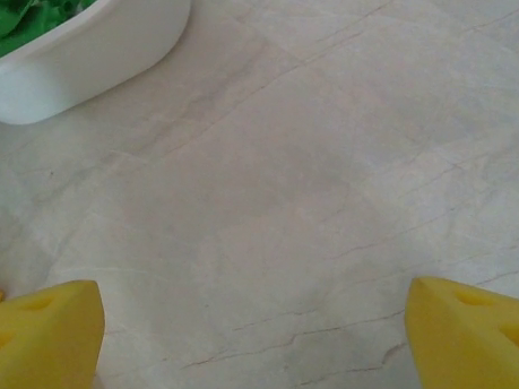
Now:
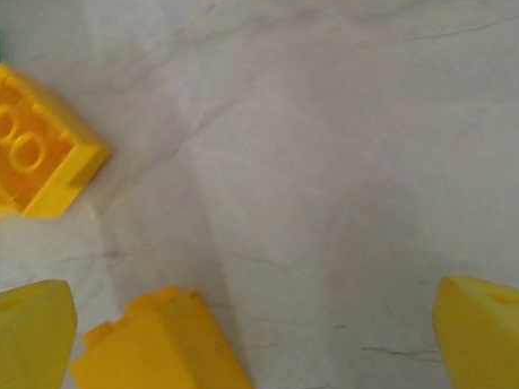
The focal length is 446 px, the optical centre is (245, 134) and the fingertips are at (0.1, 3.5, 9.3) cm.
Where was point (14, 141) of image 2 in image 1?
out of view
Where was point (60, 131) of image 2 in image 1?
out of view
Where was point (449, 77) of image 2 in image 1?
[192, 168]
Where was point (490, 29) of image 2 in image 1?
[207, 131]
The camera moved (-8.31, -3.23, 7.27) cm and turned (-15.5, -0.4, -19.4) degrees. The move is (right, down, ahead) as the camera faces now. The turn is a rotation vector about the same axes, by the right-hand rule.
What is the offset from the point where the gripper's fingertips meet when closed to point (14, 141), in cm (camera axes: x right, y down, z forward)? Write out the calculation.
Same point in image 1: out of view, so can't triangulate
Estimated depth ~ 15.4 cm
Right of the camera = (x - centre x) * depth / focal length = (14 - 245) * 15.4 / 446 = -8.0 cm
Down from the camera = (y - centre y) * depth / focal length = (141 - 134) * 15.4 / 446 = 0.2 cm
From the fingertips = (right, down, depth) - fingertips = (-8.0, 0.2, 15.4) - (0.1, 3.5, 9.3) = (-8.1, -3.3, 6.1) cm
Between the fingers? no
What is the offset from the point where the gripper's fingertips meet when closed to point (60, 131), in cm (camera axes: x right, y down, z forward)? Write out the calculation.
Same point in image 1: out of view, so can't triangulate
Estimated depth ~ 14.8 cm
Right of the camera = (x - centre x) * depth / focal length = (60 - 245) * 14.8 / 446 = -6.1 cm
Down from the camera = (y - centre y) * depth / focal length = (131 - 134) * 14.8 / 446 = -0.1 cm
From the fingertips = (right, down, depth) - fingertips = (-6.1, -0.1, 14.8) - (0.1, 3.5, 9.3) = (-6.2, -3.6, 5.5) cm
Between the fingers? no
